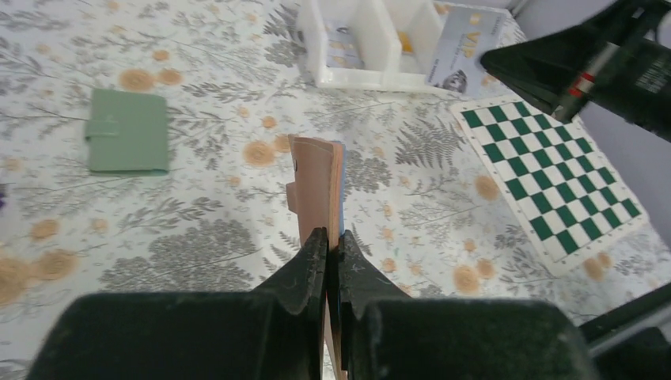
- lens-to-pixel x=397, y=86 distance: 55 centimetres
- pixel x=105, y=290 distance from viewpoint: 32 centimetres
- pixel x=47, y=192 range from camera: 34 centimetres
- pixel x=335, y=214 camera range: 13 centimetres
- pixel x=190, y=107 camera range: 44 centimetres
